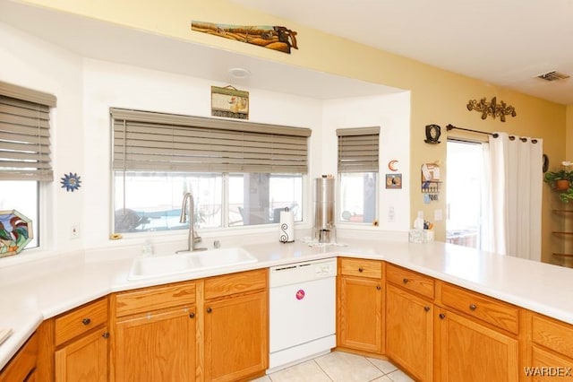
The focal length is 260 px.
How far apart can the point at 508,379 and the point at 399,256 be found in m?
0.85

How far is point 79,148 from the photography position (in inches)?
72.3

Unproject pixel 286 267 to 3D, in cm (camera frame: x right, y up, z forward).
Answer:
(0, -57, 194)

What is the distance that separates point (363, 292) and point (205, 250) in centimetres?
131

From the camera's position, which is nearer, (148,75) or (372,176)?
(148,75)

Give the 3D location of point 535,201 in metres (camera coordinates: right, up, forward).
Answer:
(3.07, -0.13, 3.24)

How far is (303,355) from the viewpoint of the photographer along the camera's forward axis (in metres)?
2.03

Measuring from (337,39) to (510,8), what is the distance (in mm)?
1148

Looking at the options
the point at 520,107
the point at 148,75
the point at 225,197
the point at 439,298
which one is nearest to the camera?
the point at 439,298

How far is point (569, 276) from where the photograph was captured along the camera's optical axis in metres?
1.52

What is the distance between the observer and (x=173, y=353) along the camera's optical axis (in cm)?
160

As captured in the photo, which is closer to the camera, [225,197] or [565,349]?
[565,349]

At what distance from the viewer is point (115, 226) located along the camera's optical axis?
6.59 ft

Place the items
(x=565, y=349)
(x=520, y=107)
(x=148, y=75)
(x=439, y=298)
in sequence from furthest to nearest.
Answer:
(x=520, y=107), (x=148, y=75), (x=439, y=298), (x=565, y=349)

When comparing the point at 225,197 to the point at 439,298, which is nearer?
the point at 439,298

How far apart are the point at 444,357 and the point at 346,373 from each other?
2.34ft

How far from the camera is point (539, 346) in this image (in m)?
1.23

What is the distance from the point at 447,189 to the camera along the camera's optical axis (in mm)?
2832

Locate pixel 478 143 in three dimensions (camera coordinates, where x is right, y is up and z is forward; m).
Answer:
(2.22, 0.55, 3.04)

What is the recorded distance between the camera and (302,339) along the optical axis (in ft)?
6.65

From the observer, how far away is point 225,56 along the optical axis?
1826 mm

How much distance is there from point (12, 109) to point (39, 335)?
1.26 meters

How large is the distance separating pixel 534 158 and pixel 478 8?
2.42m
